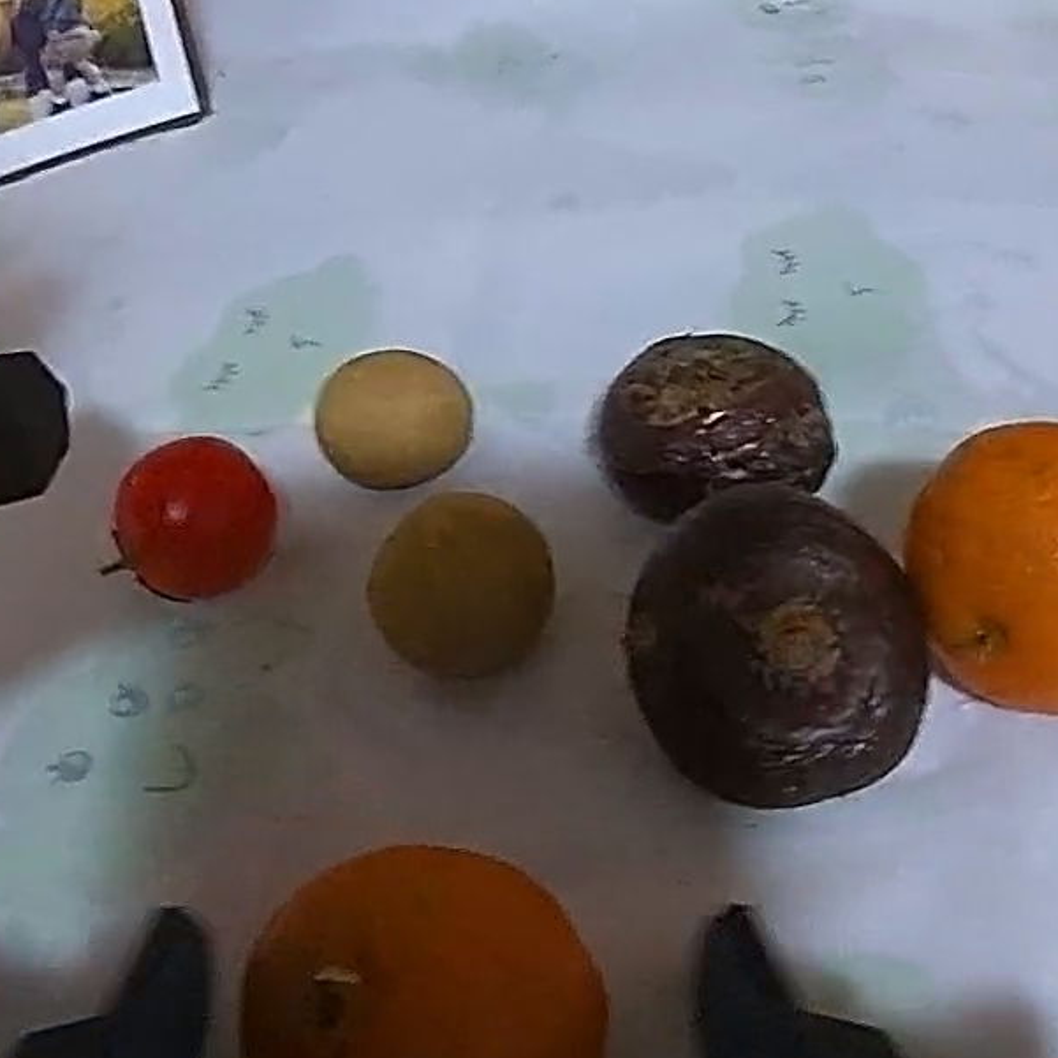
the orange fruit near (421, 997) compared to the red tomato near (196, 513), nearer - The orange fruit
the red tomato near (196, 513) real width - 2.7 cm
